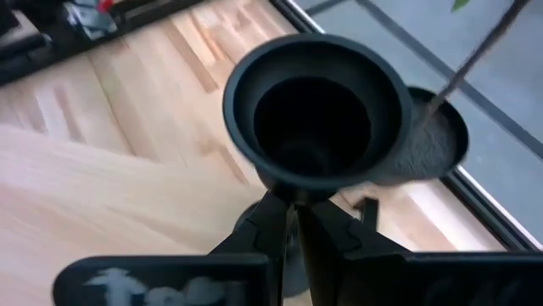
* **sensor-to-surface at (150, 240) distance:** 21.5 cm
* **closer: the surface at (460, 153) or the surface at (15, 77):** the surface at (460, 153)
* **the surface at (125, 212) camera range:** 22.4 cm
* **range to the surface at (345, 79):** 8.3 cm
* **closer to camera (the surface at (378, 24) vs the surface at (35, 83)):** the surface at (35, 83)
